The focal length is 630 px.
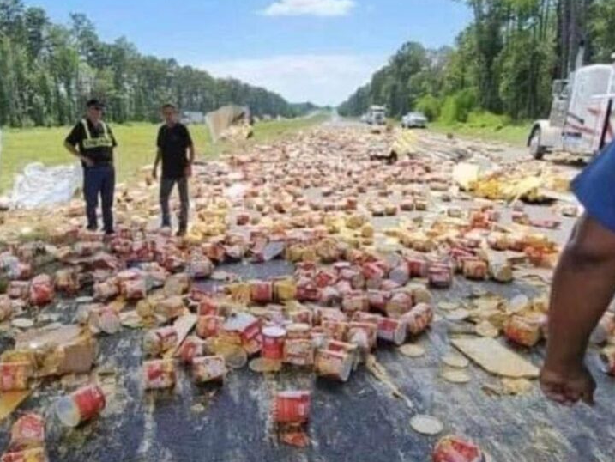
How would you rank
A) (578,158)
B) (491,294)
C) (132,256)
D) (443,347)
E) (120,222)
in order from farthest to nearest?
(578,158) → (120,222) → (132,256) → (491,294) → (443,347)

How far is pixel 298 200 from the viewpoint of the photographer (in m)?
10.5

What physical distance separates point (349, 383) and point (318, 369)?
191 mm

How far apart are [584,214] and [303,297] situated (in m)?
3.67

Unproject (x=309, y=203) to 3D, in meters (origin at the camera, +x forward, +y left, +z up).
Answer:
(10.16, -0.02, 0.43)

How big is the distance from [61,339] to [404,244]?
391cm

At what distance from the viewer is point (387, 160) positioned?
17.9 meters

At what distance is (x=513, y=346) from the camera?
403 centimetres

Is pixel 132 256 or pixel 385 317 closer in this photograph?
pixel 385 317

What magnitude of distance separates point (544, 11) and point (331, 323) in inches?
2094

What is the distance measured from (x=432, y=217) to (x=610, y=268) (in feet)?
25.3

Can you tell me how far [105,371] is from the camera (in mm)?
3688

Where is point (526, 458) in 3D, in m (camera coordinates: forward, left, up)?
(2.76, -0.94, -0.98)

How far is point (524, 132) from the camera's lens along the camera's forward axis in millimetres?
30697

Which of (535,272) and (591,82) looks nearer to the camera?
(535,272)

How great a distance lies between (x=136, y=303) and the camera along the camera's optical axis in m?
5.00

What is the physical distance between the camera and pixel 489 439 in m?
2.93

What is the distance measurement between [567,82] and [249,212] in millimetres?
11548

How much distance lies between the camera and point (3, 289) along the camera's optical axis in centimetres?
545

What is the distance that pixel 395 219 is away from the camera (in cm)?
891

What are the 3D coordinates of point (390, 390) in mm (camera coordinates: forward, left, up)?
(3436, -448, -859)

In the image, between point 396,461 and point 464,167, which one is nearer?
point 396,461

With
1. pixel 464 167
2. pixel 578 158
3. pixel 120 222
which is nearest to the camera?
pixel 120 222
